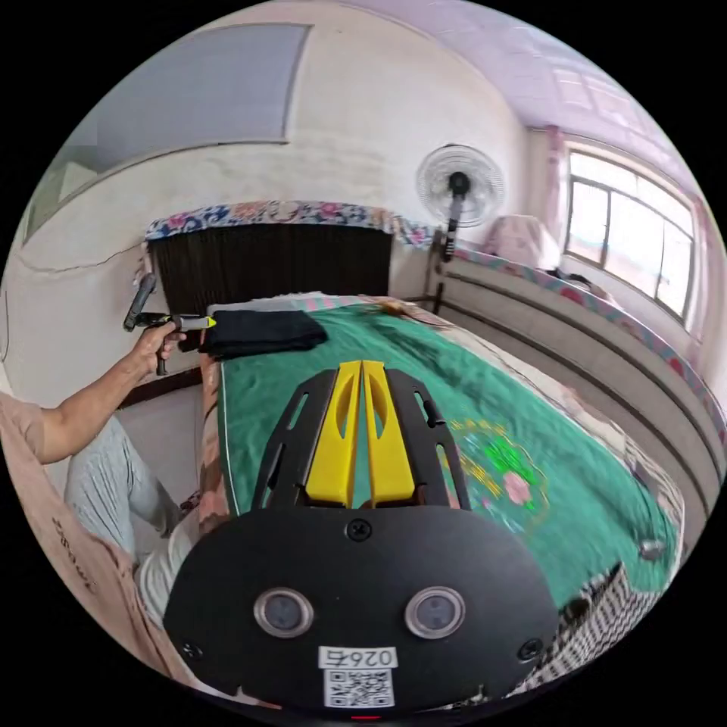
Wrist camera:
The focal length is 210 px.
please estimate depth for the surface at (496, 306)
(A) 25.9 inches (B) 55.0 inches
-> B
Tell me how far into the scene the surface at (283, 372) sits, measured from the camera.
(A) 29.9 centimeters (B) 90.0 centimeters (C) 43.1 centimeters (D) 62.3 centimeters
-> D
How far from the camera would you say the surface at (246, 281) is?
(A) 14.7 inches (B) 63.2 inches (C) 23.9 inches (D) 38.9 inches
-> D
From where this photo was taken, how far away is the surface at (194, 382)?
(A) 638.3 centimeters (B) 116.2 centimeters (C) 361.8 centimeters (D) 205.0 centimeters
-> B
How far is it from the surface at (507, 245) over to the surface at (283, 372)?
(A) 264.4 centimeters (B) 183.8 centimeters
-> A
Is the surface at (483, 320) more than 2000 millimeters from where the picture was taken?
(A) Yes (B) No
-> B
